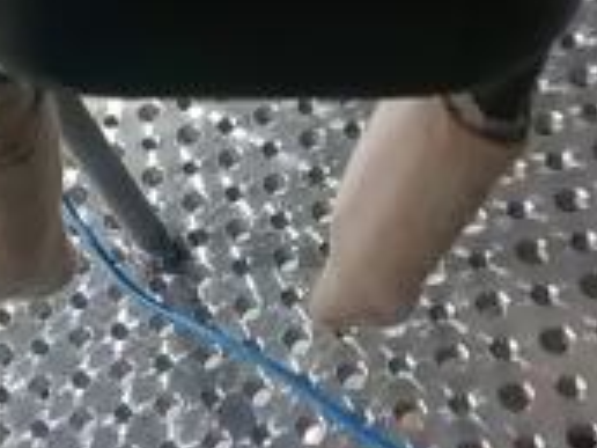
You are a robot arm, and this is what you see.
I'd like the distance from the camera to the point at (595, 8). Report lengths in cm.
Approximately 35.4cm.
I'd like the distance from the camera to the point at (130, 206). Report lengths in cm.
Approximately 31.8cm.
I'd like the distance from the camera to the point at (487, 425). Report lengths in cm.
Approximately 29.8cm.
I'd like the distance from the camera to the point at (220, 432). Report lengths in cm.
Approximately 31.2cm.
